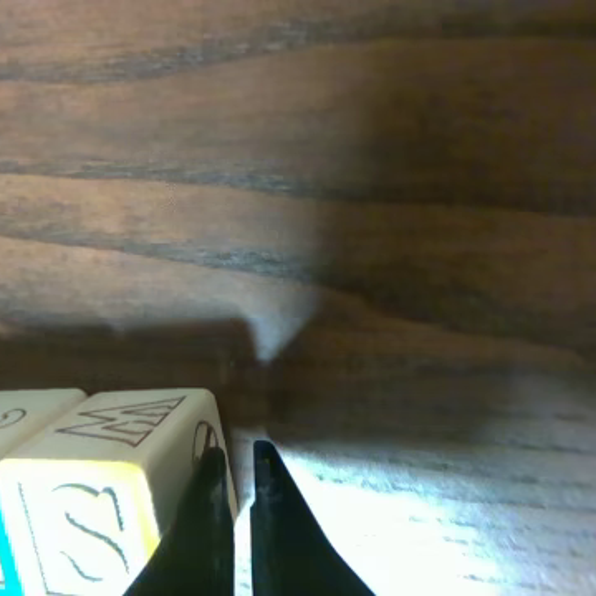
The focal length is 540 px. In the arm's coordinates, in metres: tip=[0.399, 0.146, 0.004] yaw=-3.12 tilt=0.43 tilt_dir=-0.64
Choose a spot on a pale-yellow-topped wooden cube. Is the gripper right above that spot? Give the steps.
Pale-yellow-topped wooden cube: at (91, 480)
Spot straight below the gripper: (247, 458)
Offset right in the picture: about -0.015 m
Offset up in the picture: about 0.008 m (measured in the arm's xy plane; from this camera angle, the point appears below the landing spot)
Picture right, in the arm's axes = (cos(yaw), sin(yaw)) = (cos(-3.12), sin(-3.12)) = (-1.000, -0.022)
Picture up, in the arm's axes = (-sin(yaw), cos(yaw)) = (0.022, -1.000)
Move = offset right * picture right + offset up * picture up = -0.015 * (-1.000, -0.022) + 0.008 * (0.022, -1.000) = (0.015, -0.008) m
New position = tip + move = (0.399, 0.146) + (0.015, -0.008) = (0.414, 0.138) m
Length of the move = sqrt(0.015^2 + (-0.008)^2) = 0.017 m
Lined up (within 0.02 m)? 0.017 < 0.02, so yes
